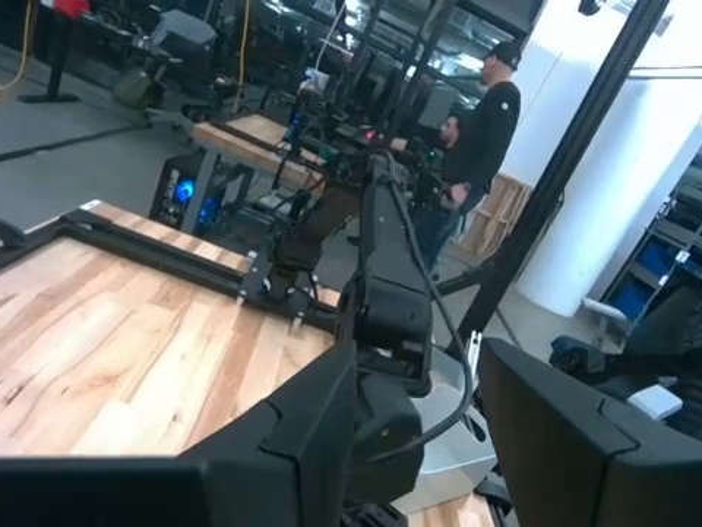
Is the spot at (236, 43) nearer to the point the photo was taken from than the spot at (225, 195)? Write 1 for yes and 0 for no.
0

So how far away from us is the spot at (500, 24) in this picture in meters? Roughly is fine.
Around 4.5 meters.

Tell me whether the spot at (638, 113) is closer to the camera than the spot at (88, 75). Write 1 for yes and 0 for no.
1

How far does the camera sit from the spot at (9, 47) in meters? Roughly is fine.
Around 4.5 meters.

